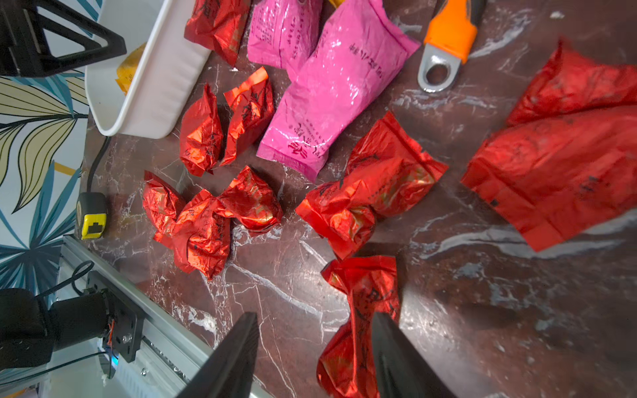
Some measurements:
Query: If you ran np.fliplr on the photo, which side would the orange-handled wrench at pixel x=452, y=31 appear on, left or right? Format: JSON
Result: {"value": "left"}
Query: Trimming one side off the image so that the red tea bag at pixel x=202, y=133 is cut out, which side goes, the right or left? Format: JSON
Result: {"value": "left"}
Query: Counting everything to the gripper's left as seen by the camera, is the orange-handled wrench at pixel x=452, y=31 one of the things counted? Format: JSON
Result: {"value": "no"}
